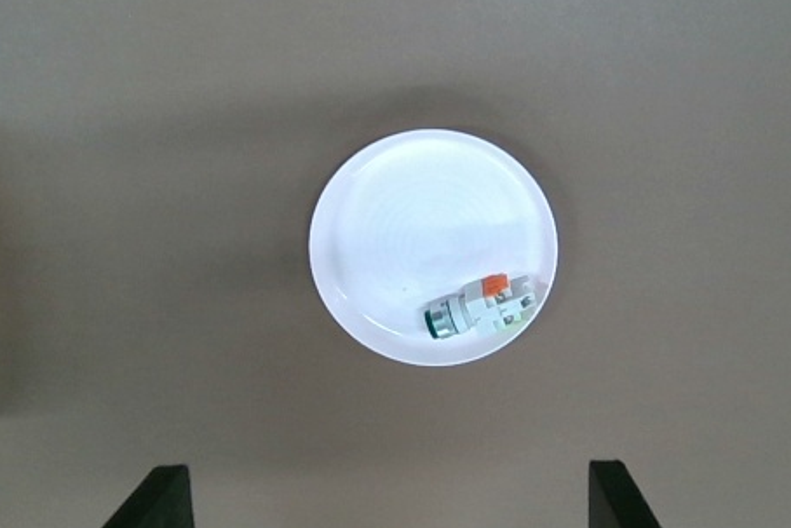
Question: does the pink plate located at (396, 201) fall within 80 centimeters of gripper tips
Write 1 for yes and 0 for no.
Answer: 1

